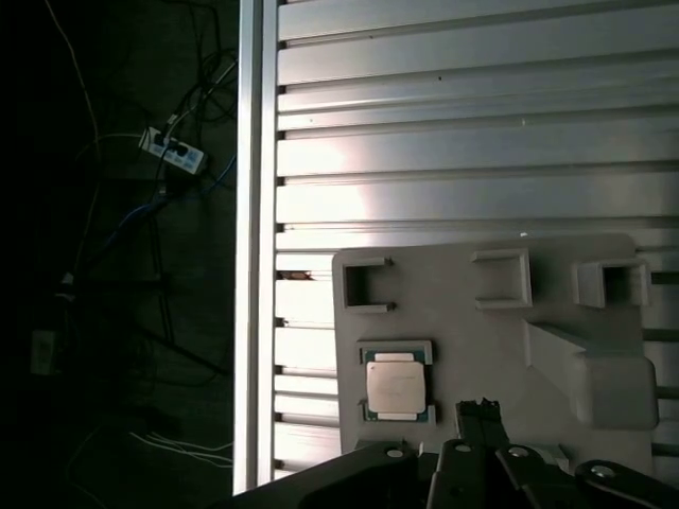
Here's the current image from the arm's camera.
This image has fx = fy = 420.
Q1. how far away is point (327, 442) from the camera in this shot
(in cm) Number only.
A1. 33.3

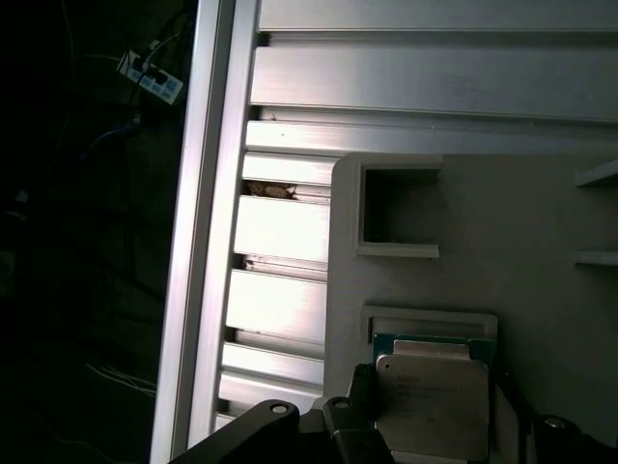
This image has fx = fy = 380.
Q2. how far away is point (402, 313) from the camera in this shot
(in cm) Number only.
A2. 15.5

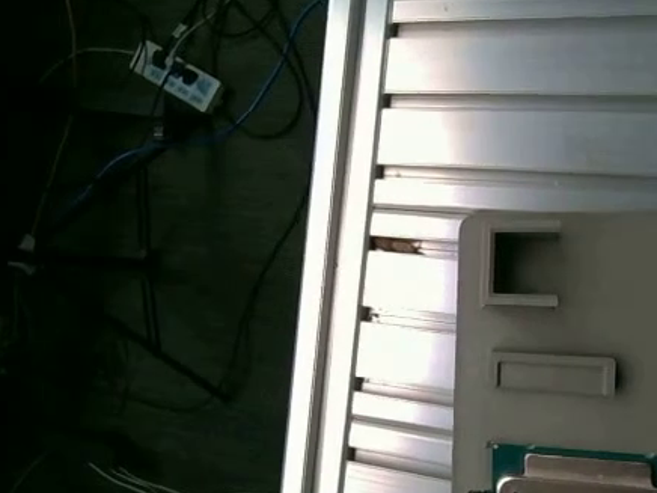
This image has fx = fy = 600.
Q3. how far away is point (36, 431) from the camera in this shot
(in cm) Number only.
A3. 124.7

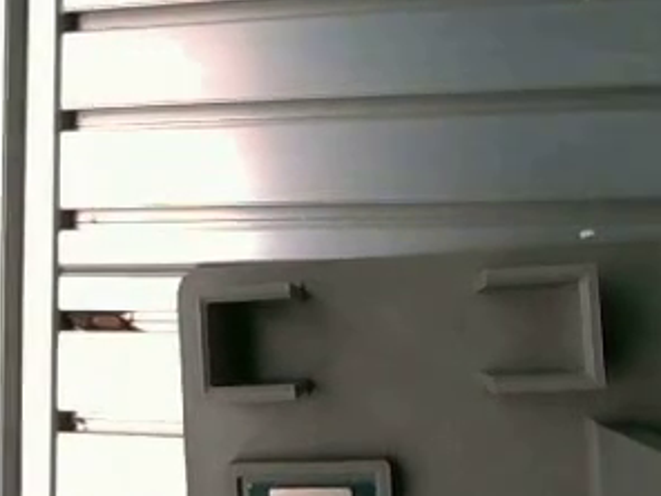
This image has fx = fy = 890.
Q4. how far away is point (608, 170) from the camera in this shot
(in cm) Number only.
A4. 32.1

